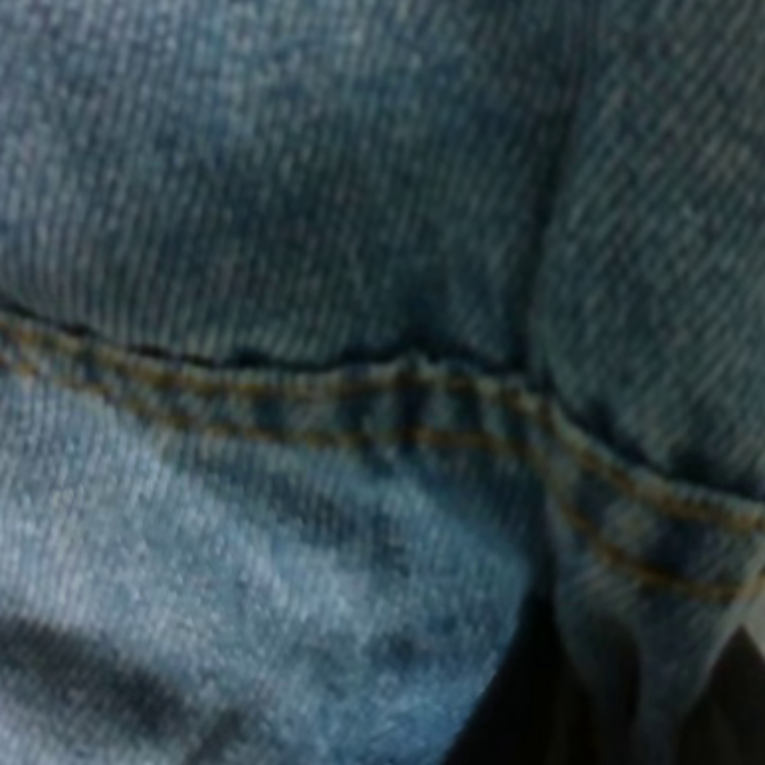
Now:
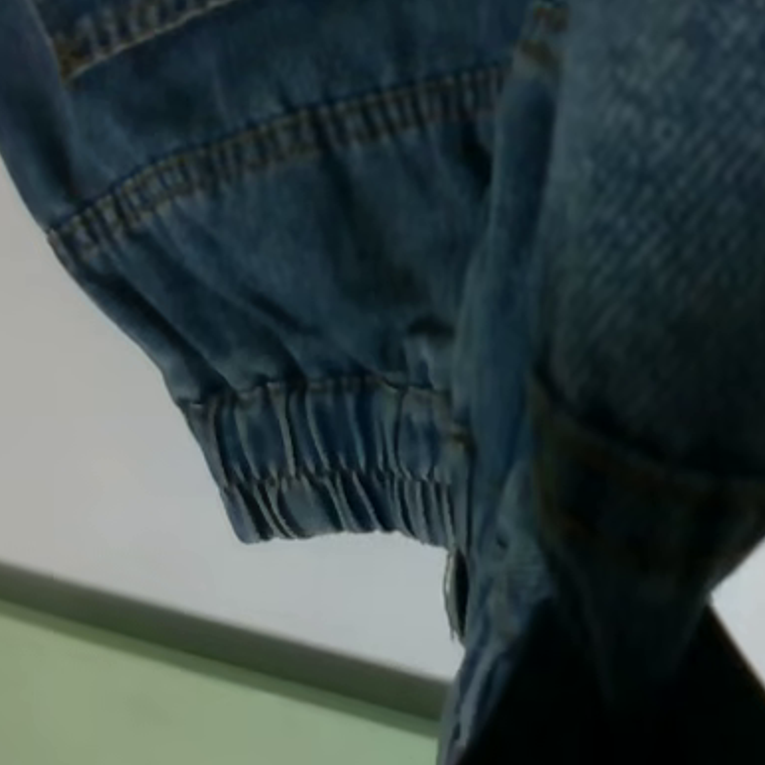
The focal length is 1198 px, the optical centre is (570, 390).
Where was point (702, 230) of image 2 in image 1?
moved
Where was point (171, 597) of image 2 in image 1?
out of view
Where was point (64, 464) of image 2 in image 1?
out of view
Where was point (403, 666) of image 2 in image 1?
out of view
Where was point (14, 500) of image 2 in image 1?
out of view
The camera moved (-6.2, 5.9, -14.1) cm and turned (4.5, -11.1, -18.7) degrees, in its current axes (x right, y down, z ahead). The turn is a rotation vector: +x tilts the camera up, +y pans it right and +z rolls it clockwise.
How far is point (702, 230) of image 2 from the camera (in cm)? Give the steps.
Match in image 1: it moved, so can't triangulate
Depth ≈ 9.1 cm
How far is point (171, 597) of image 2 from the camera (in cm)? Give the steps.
Match in image 1: out of view, so can't triangulate
Depth ≈ 34.1 cm
